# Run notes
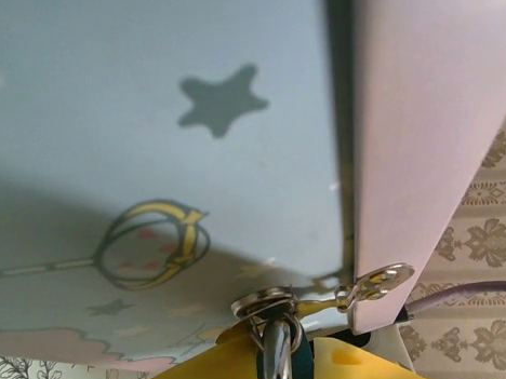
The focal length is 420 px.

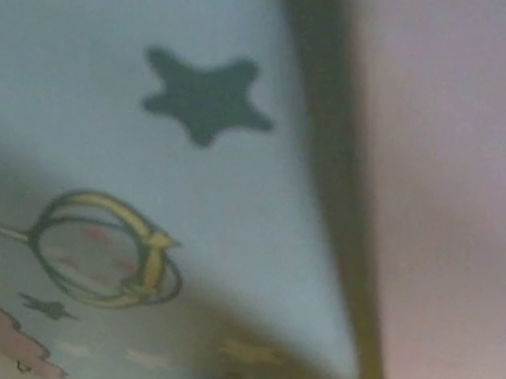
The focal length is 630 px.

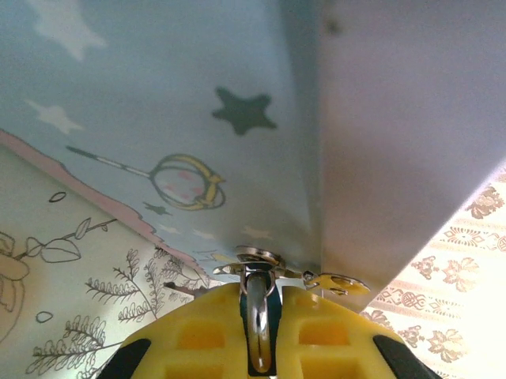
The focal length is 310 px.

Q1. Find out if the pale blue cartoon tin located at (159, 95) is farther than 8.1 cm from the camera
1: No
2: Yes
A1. 1

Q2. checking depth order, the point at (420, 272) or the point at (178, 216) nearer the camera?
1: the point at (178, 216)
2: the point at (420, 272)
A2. 1

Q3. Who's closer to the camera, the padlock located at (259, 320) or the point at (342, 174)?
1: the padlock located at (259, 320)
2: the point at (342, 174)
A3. 2

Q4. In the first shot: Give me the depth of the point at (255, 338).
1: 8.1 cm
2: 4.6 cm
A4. 1

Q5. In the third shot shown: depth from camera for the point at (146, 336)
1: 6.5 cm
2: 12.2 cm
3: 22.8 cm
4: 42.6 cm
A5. 1

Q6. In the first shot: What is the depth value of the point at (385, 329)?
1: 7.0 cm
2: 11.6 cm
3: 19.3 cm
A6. 3

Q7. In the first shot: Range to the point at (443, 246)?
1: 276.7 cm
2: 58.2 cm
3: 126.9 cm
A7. 2

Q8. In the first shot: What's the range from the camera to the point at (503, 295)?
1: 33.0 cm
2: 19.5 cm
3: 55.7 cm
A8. 3

